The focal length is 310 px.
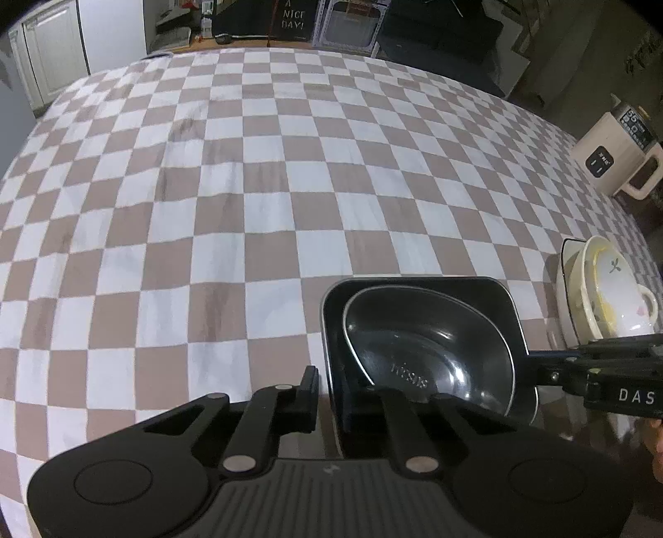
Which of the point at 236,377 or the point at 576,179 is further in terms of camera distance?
the point at 576,179

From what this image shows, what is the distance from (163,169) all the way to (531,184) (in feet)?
1.36

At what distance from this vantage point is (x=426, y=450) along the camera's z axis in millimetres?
64

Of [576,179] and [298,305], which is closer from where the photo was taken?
[298,305]

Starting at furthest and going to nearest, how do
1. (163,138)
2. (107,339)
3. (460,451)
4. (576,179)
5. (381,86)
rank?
(576,179)
(381,86)
(163,138)
(107,339)
(460,451)

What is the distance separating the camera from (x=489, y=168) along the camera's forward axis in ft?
1.00

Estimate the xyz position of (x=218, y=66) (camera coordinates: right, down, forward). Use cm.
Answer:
(-14.4, -30.1, 29.2)

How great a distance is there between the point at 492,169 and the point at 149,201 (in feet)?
1.16

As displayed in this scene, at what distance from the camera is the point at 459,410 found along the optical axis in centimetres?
8.5

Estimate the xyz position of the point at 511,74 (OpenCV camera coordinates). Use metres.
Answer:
(1.231, -1.554, 1.411)

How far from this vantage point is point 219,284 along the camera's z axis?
184 millimetres

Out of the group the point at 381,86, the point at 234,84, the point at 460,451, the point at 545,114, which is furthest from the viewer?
the point at 545,114

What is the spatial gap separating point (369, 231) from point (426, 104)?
0.843ft

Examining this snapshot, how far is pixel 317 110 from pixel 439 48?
5.645 ft

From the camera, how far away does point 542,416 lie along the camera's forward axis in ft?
0.64

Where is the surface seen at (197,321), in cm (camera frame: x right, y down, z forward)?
(-7.9, 1.2, 17.2)

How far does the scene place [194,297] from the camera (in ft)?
0.58

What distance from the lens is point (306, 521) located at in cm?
4.4

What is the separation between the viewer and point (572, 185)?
1.205 ft

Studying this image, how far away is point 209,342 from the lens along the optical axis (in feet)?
0.55

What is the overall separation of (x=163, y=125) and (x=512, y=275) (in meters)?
0.36

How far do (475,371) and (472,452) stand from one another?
133 millimetres

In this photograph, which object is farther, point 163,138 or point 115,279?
point 163,138
